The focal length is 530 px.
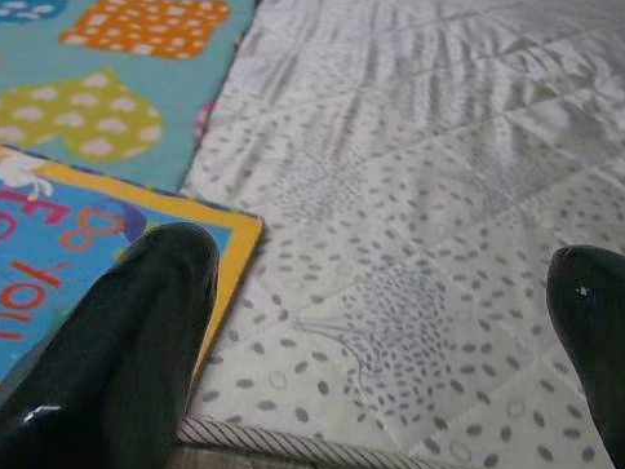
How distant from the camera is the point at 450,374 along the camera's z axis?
0.927 feet

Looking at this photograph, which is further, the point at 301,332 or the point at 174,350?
the point at 301,332

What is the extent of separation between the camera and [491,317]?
0.313 metres

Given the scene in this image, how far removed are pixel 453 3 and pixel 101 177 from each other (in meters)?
0.547

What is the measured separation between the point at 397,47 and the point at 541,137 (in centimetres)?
20.0

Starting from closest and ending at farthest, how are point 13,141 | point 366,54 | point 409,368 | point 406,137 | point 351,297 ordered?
1. point 409,368
2. point 351,297
3. point 13,141
4. point 406,137
5. point 366,54

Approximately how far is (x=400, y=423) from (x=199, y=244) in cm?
20.2

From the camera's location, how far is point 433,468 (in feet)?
0.812

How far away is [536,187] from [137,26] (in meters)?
0.419

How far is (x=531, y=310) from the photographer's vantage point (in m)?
0.317

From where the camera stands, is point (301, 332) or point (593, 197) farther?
point (593, 197)

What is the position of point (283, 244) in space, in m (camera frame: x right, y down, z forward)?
(-0.019, 0.007, 0.347)

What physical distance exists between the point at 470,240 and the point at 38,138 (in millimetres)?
324

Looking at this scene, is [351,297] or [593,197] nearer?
[351,297]

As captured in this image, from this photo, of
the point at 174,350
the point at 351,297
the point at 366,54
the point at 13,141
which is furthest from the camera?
the point at 366,54

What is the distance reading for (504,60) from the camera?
57.8cm

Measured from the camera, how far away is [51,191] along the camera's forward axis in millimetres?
342

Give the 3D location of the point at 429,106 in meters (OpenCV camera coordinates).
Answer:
(0.110, -0.121, 0.487)

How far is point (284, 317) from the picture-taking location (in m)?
0.305

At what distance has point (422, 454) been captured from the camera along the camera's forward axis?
252 millimetres

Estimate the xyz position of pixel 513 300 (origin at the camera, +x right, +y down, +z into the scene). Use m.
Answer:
(0.126, 0.042, 0.323)

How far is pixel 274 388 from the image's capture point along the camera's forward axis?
271 mm

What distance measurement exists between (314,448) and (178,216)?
17.0 centimetres
